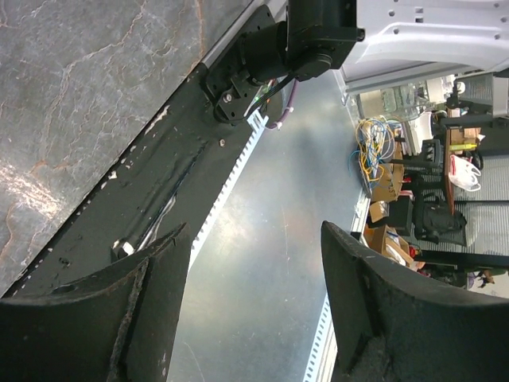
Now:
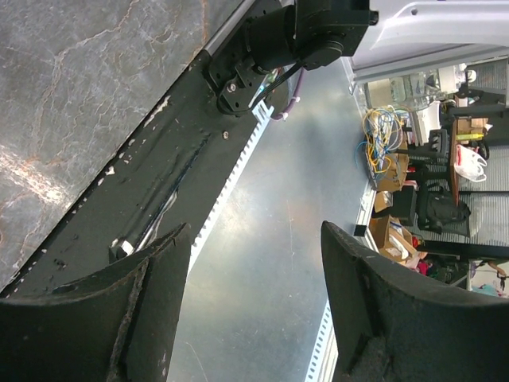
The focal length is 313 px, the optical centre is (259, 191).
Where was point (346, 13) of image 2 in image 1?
[334, 29]
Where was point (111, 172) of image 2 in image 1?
[114, 176]
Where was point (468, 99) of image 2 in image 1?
[460, 110]
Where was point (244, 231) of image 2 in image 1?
[240, 235]
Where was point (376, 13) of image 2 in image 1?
[363, 30]
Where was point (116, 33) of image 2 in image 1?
[119, 47]
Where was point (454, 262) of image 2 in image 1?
[452, 272]
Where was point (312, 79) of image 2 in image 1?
[306, 90]
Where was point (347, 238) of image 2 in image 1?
on the gripper
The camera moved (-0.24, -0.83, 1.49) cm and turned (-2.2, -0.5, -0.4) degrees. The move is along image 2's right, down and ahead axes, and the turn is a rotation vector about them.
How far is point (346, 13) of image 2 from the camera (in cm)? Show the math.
Match in image 1: (334, 29)
Lens distortion: small
With the camera's turn undone = (334, 29) rotated by (2.2, 0.5, 0.4) degrees = (340, 14)
Disparity in x = 340 − 346 = -6 px, too small to triangulate
Depth ≈ 28.7 cm
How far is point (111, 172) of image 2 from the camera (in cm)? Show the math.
Match in image 1: (114, 176)
Lens distortion: small
With the camera's turn undone = (114, 176) rotated by (2.2, 0.5, 0.4) degrees = (117, 163)
Disparity in y = 163 − 172 = -9 px, too small to triangulate
Depth ≈ 25.2 cm
